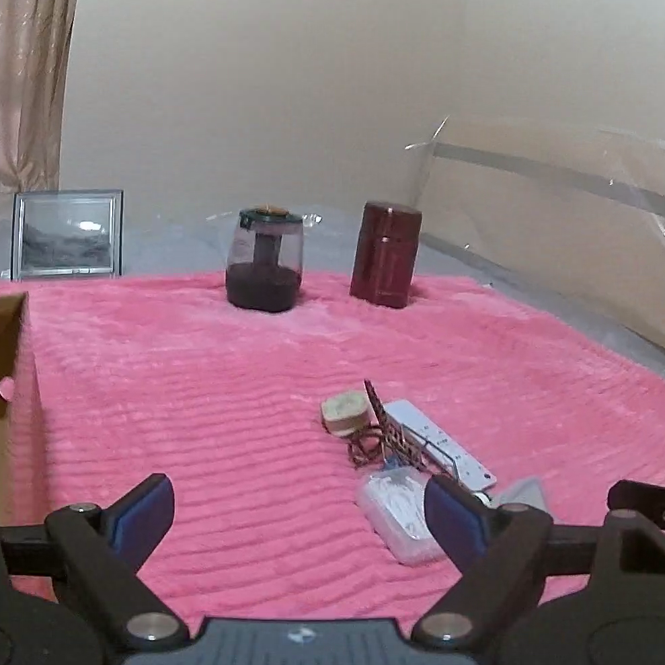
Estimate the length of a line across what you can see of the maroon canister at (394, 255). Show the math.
Actual size ≈ 11.0 cm
Edges: (356, 250), (415, 259)
Size in pixels = √((415 − 356)² + (259 − 250)²) = 60 px
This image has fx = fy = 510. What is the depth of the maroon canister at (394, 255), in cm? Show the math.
Distance from the camera = focal length × actual size ÷ size in pixels = 510 × 11.0 ÷ 60 = 93.5 cm
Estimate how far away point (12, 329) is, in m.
0.404
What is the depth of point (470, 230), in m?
1.521
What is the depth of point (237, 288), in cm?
79.3
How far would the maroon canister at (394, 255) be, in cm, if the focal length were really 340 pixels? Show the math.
Distance from the camera = focal length × actual size ÷ size in pixels = 340 × 11.0 ÷ 60 = 62.3 cm
